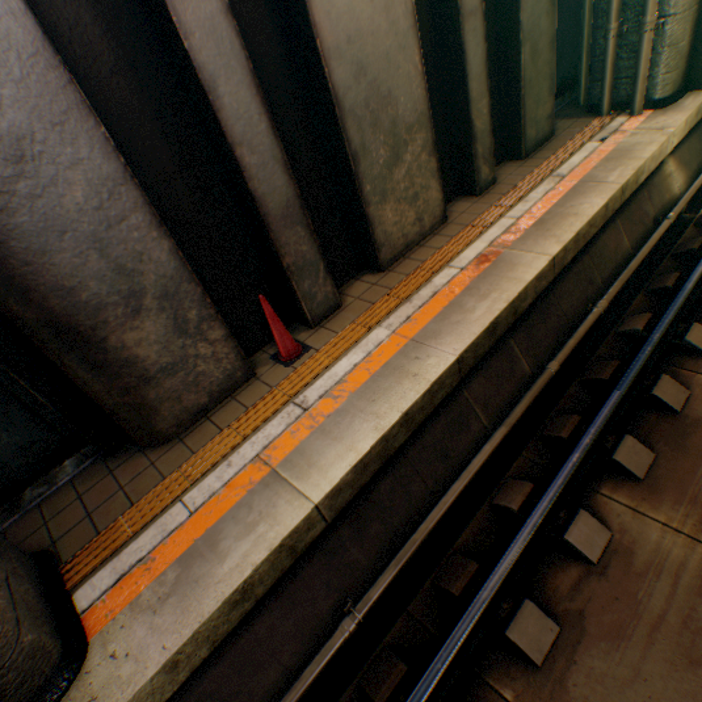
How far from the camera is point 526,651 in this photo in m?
3.10

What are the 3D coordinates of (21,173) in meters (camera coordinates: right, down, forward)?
(-2.31, -1.23, 3.18)

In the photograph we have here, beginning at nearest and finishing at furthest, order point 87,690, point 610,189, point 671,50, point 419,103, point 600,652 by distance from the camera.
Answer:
point 87,690 < point 600,652 < point 419,103 < point 610,189 < point 671,50

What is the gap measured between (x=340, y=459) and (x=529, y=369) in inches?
109

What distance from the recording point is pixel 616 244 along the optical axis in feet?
20.1

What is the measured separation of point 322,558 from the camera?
3.63 m

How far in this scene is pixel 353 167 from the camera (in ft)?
16.7

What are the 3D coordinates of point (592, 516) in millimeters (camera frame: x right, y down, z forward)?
(2305, 1579, 3785)

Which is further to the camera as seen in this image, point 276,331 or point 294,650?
point 276,331

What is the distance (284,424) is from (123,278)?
6.29 feet

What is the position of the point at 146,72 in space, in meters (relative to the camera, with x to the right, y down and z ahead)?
(-1.72, -2.34, 3.81)

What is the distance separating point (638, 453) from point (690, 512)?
2.16ft

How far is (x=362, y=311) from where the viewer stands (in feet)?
17.5

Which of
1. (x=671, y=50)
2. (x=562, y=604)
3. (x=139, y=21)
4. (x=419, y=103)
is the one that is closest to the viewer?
(x=562, y=604)

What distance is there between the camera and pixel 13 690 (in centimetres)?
266

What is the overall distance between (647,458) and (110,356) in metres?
5.22

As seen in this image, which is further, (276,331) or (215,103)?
(276,331)

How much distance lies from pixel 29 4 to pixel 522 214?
18.2 ft

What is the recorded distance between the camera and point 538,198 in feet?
20.5

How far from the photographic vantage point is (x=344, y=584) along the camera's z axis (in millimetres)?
3704

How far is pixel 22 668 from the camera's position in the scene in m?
2.70

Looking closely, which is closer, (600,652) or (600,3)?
(600,652)

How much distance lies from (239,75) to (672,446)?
17.9 ft
